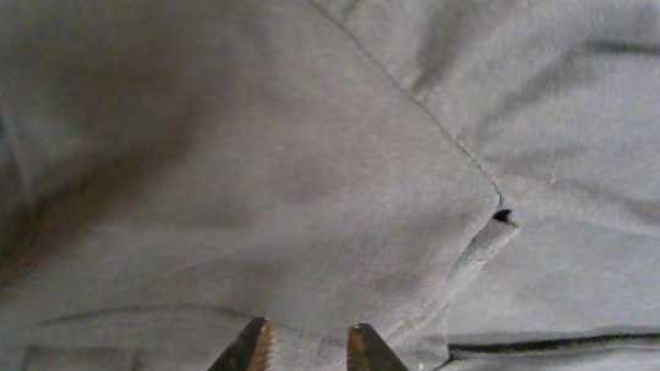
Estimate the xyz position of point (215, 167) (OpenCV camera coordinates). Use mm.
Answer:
(-42, -7, 142)

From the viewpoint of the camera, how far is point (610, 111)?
18.3 centimetres

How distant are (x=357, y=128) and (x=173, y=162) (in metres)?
0.069

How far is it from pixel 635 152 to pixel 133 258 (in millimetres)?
229

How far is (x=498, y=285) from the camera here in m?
0.195

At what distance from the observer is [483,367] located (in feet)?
0.687

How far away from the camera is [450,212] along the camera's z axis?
0.574ft

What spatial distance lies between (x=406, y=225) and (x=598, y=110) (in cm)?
10.1

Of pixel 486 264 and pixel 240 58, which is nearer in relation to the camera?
pixel 240 58

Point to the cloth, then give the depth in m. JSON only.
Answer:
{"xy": [229, 162], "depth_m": 0.143}

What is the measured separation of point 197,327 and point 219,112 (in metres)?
0.088

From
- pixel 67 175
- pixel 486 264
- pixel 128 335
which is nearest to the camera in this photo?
pixel 67 175

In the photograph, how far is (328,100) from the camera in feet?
0.481

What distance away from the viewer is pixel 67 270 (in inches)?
5.43

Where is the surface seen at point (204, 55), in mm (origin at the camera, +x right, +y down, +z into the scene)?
(-42, -43, 131)

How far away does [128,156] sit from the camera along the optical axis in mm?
133

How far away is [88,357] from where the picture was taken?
0.489ft

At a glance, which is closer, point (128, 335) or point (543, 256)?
point (128, 335)
